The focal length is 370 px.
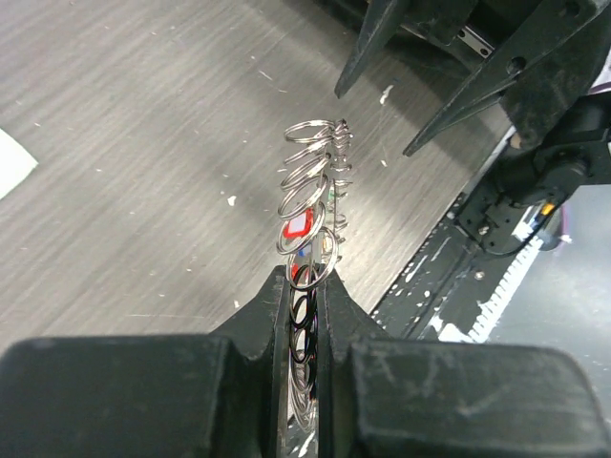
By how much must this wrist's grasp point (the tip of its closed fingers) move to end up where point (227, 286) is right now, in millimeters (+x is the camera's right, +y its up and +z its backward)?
(-76, -39, -227)

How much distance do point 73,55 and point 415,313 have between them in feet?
1.491

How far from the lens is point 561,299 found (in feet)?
1.565

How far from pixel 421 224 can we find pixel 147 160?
0.312 metres

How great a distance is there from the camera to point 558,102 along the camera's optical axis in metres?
0.347

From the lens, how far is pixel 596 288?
494mm

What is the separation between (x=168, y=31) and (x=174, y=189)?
179mm

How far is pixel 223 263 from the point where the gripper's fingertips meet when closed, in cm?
24.5

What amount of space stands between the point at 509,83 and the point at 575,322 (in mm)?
399

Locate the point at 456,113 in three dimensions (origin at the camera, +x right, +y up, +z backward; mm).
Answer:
(92, 72, -227)

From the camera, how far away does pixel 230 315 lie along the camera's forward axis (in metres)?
0.362

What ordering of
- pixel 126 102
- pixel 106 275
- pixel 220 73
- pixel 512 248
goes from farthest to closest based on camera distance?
pixel 512 248 → pixel 220 73 → pixel 126 102 → pixel 106 275

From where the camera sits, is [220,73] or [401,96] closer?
[220,73]

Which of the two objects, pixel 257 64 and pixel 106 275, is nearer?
pixel 106 275

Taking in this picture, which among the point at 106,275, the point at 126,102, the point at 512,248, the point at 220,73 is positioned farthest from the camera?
the point at 512,248

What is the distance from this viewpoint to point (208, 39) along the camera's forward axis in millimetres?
417

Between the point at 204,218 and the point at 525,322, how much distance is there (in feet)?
1.313

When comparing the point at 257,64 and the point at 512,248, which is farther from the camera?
the point at 512,248

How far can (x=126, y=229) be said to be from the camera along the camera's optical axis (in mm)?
362

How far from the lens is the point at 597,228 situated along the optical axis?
1.686ft

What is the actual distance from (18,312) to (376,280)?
0.345m

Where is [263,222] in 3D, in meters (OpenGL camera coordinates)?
(-0.044, 0.008, -0.397)

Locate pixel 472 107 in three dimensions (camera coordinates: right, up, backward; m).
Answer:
(0.110, 0.082, -0.246)

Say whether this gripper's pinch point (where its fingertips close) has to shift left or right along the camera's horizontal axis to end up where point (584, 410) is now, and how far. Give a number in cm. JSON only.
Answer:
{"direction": "right", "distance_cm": 2.5}

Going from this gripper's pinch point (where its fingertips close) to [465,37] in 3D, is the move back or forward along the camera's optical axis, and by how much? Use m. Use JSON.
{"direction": "forward", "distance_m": 0.096}

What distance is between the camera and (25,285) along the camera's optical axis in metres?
0.332

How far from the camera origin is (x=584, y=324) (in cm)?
47.9
